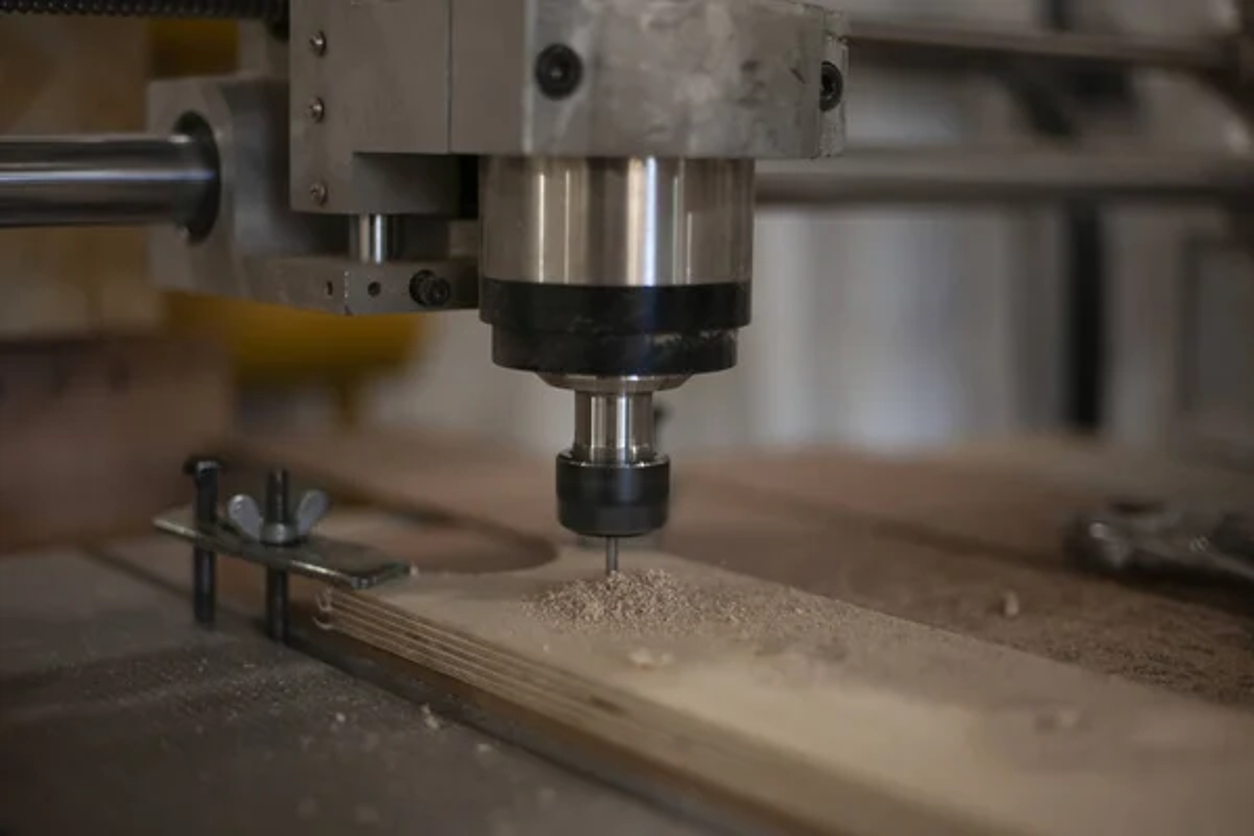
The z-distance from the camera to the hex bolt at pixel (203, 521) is 78.8 cm.
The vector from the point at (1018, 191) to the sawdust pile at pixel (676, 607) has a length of 40.3 cm.
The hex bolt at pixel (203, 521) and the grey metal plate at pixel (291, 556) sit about 4.0 cm from each other.
